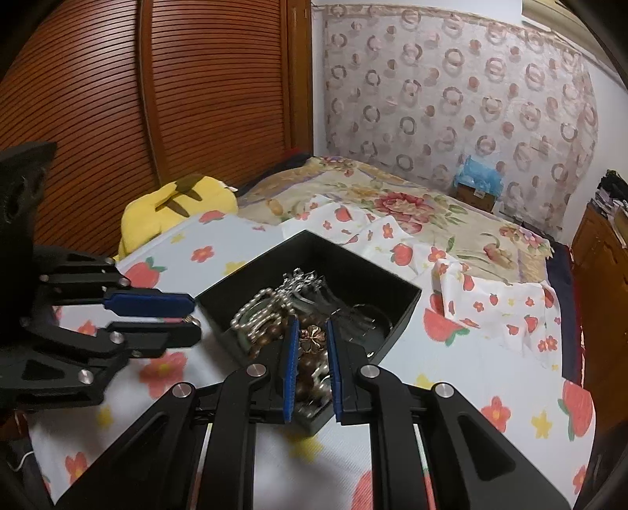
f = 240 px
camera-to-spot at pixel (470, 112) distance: 120.2 centimetres.
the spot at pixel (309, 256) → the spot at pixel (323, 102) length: 217.2 centimetres.
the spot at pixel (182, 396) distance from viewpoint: 6.2 centimetres.
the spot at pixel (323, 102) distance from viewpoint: 184.0 centimetres.
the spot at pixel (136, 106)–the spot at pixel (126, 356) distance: 90.2 centimetres.
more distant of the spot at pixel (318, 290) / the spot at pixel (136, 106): The spot at pixel (136, 106).
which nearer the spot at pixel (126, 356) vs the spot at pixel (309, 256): The spot at pixel (126, 356).
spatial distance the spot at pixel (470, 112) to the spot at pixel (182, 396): 199.6 centimetres.
